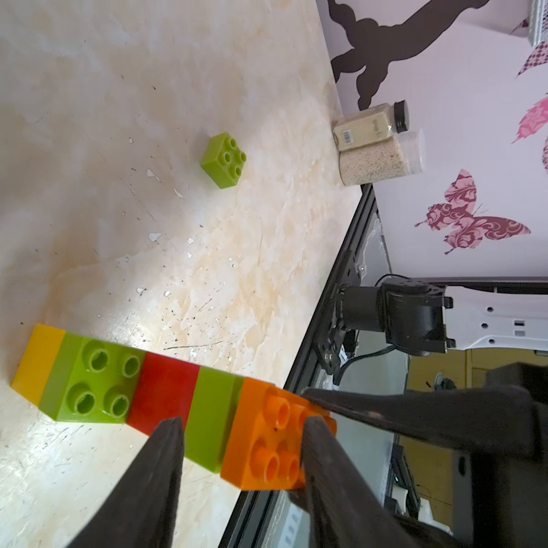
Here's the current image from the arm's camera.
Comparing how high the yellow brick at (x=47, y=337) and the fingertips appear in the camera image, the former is higher.
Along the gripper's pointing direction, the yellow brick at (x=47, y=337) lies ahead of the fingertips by 5.8 centimeters.
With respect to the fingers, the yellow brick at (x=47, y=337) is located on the left.
